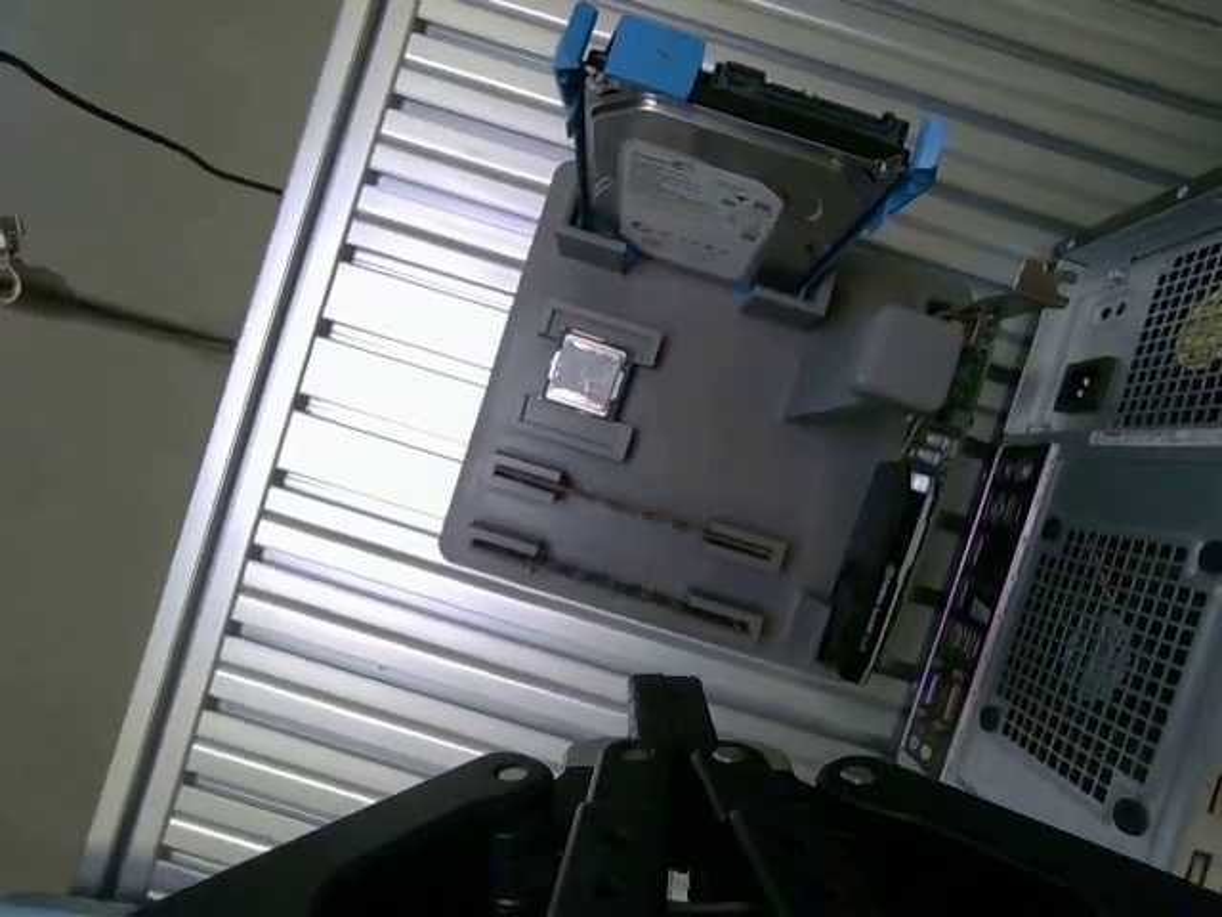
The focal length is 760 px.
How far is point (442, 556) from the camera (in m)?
0.377
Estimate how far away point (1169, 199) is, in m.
0.297
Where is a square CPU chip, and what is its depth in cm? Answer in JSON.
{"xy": [587, 375], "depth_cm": 35.8}
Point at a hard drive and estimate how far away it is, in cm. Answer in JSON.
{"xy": [736, 182], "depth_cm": 25.5}
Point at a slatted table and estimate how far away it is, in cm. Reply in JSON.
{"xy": [365, 402], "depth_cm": 37.7}
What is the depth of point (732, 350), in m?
0.369
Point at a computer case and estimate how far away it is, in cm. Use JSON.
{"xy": [1117, 575], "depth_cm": 26.6}
